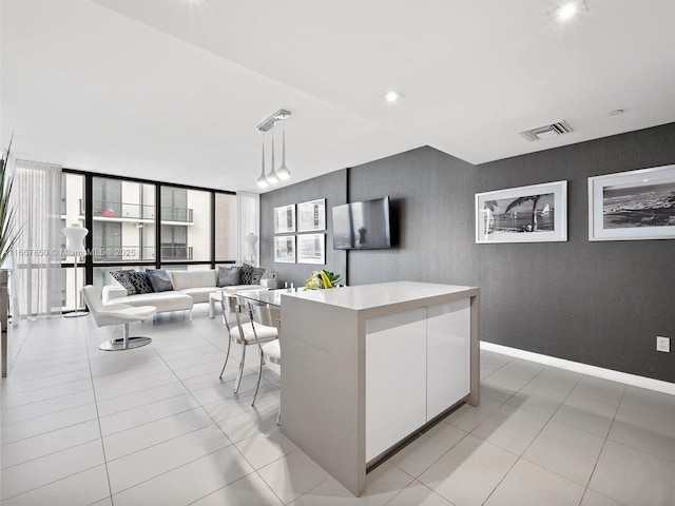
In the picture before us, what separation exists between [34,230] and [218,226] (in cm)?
320

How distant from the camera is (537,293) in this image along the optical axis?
3359 millimetres

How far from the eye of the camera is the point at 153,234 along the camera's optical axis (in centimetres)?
664

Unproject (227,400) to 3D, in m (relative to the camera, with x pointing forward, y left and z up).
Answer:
(2.43, 0.86, -1.14)

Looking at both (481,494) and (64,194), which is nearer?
(481,494)

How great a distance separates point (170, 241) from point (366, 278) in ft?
14.9

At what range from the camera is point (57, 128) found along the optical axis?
371cm

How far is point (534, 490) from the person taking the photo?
152 centimetres

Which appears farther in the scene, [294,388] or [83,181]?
[83,181]

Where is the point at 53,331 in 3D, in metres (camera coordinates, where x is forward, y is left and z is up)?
(4.39, 3.99, -1.10)

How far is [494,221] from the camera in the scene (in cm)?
365

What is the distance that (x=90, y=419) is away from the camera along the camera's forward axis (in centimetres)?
215

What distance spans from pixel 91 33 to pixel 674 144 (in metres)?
4.51

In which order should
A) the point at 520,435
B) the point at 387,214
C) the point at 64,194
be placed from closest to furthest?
the point at 520,435 < the point at 387,214 < the point at 64,194

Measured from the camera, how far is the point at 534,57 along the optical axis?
1798mm

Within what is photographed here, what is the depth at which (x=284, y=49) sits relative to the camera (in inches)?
68.1

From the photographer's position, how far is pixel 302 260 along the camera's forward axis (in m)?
6.41

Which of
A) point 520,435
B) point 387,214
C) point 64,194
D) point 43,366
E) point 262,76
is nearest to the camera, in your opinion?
point 520,435

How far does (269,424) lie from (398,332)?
112 cm

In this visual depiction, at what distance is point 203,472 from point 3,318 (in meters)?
2.78

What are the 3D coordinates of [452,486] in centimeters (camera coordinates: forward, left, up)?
(155, -57, -116)

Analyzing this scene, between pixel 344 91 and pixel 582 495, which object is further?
pixel 344 91

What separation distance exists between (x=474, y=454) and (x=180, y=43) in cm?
324
